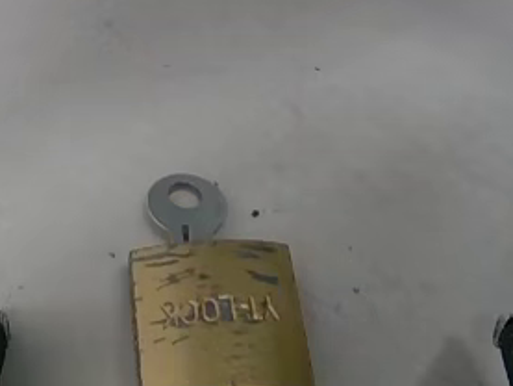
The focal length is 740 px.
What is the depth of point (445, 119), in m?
0.136
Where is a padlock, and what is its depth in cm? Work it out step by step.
Position in the image: (215, 301)
Edge pixels: (139, 366), (307, 349)
Apparent size = √((307 − 139)² + (366 − 349)²) = 169 px
Physical size ≈ 2.4 cm
Distance = focal length × physical size / apparent size = 740 × 2.4 / 169 = 10.5 cm
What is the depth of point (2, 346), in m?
0.099
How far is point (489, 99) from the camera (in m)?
0.141
